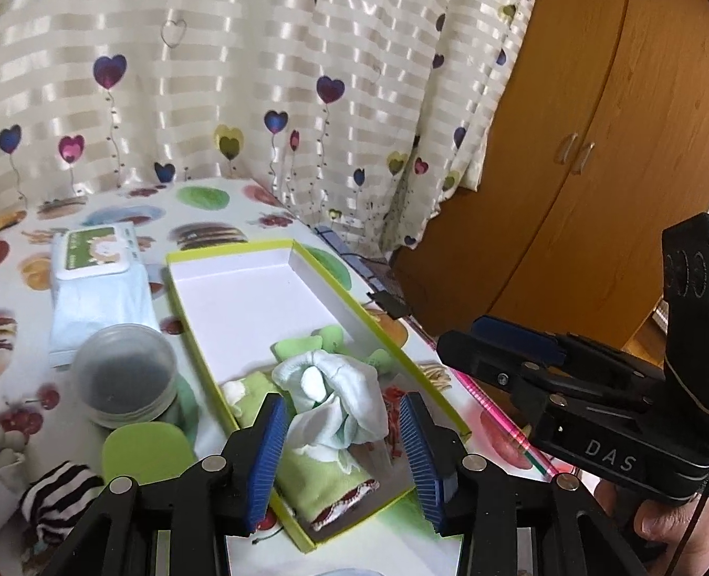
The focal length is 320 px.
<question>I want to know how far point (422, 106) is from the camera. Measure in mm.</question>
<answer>776 mm</answer>
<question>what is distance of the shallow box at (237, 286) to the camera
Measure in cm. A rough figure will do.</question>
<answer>32 cm</answer>
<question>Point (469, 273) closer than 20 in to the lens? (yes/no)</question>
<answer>no</answer>
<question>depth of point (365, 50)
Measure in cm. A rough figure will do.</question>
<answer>58 cm</answer>
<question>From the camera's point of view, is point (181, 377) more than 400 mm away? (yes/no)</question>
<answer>no</answer>
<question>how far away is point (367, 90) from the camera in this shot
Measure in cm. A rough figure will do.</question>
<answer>65 cm</answer>
